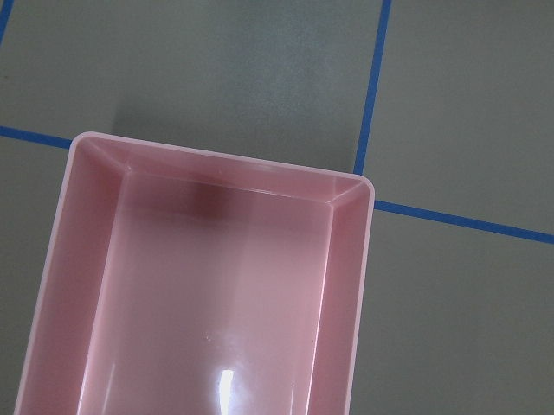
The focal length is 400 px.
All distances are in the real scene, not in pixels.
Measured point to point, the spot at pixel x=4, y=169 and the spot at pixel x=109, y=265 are 15 cm apart.
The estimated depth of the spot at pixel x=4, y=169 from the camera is 40 cm.
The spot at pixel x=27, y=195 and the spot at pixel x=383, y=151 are 37 cm apart.
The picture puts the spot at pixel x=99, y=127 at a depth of 42 cm.
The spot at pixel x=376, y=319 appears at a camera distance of 42 cm.
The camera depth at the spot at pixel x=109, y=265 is 40 cm.
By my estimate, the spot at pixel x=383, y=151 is 44 cm from the camera.
